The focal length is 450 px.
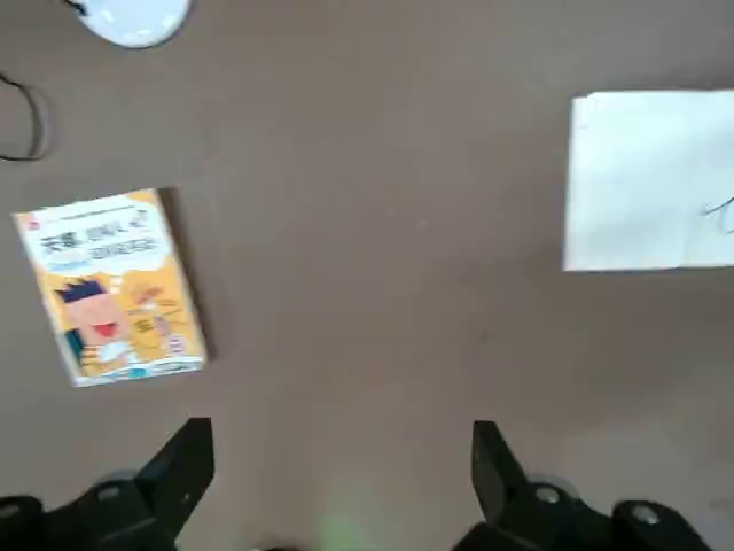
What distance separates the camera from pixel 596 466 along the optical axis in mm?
640

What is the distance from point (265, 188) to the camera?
556mm

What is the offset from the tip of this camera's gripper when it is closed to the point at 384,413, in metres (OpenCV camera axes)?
(0.030, 0.135, 0.469)

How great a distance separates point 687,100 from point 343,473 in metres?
0.656

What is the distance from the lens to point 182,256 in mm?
577

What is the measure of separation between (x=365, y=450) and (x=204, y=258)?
34.8 cm

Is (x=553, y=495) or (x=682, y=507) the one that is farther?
(x=682, y=507)

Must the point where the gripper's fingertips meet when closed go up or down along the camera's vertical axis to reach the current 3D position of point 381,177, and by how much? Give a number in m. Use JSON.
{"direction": "up", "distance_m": 0.180}

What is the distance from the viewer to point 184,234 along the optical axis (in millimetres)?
570

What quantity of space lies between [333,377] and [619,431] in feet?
1.358

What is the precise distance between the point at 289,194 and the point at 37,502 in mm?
488

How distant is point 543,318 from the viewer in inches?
23.19

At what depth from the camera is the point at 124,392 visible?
0.621m

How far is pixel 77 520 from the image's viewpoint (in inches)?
3.54

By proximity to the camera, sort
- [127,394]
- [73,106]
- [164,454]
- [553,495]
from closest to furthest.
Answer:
[553,495] → [164,454] → [73,106] → [127,394]

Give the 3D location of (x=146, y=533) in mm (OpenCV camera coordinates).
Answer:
(-38, 43, 76)

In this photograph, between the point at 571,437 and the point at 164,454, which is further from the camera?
the point at 571,437

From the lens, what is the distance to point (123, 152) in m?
0.548

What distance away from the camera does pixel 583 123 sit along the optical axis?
52.8cm

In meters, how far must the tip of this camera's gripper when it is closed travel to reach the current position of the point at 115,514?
0.080

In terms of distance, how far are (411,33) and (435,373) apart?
1.400 feet

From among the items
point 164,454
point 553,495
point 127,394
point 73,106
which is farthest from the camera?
point 127,394

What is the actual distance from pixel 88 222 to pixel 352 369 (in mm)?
380

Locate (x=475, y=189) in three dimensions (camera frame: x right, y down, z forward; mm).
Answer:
(132, -114, 553)

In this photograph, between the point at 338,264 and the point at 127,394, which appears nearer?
the point at 338,264

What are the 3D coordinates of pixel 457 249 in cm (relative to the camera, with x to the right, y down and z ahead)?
(11.2, -4.1, 57.0)

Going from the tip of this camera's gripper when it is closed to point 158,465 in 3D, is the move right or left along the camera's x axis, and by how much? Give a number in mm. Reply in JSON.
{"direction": "left", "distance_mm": 44}
